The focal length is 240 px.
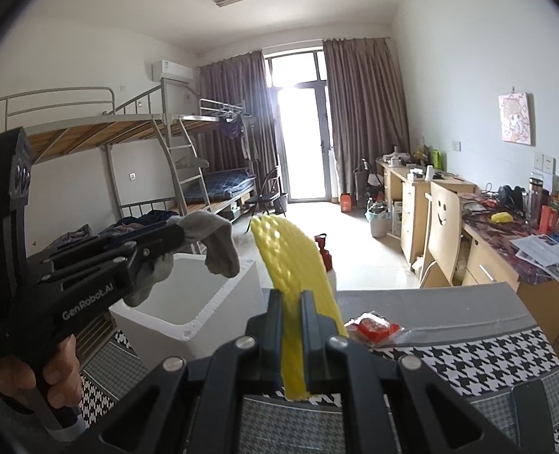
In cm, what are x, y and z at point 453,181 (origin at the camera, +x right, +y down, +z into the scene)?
(134.7, -36.9, 146.1)

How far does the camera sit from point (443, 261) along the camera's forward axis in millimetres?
938

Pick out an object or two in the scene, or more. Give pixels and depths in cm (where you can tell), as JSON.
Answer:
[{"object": "black-and-white houndstooth cloth", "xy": [480, 363]}, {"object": "white foam box", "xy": [197, 301], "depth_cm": 39.8}, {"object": "small red packet", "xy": [373, 326], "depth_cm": 34.9}, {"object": "yellow ribbed foam net sleeve", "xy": [290, 258]}]

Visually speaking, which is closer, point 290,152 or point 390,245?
point 390,245

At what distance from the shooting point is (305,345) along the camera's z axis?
76 millimetres

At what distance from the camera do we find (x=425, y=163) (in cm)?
225.2

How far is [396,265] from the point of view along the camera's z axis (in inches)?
72.92

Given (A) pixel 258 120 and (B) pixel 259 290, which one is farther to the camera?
(A) pixel 258 120

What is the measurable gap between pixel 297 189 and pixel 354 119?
1467 mm

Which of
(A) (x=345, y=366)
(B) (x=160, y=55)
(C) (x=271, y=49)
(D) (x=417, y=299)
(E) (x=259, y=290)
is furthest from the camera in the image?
(C) (x=271, y=49)

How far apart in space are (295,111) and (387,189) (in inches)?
77.99

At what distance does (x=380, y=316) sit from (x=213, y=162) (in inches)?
156.25

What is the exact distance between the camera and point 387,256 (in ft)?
6.611

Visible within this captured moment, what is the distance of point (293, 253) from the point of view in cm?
12.7

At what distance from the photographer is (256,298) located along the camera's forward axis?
348mm

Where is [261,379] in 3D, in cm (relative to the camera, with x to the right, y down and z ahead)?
(-0.6, 4.7, 6.3)

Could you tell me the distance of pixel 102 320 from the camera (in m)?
1.323

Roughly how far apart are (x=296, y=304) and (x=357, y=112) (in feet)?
11.986
